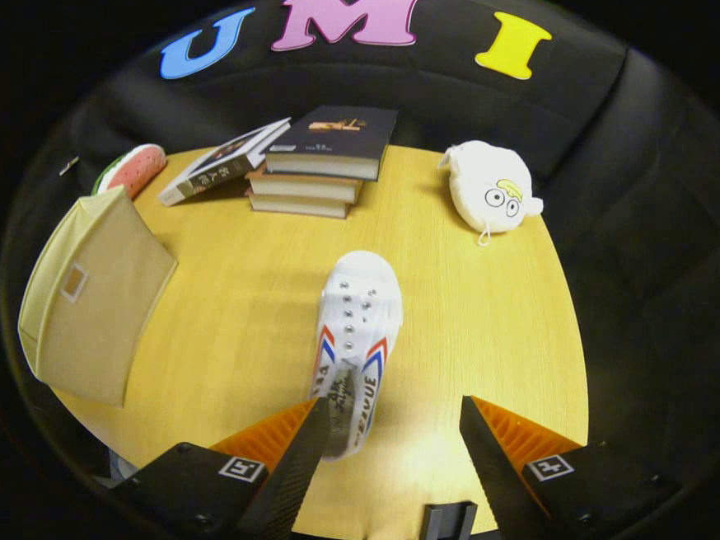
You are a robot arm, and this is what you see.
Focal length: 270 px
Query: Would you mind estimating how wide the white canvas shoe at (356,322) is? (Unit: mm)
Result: 66
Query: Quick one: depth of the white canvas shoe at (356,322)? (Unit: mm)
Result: 254
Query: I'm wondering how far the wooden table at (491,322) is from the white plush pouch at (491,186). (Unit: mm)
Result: 224
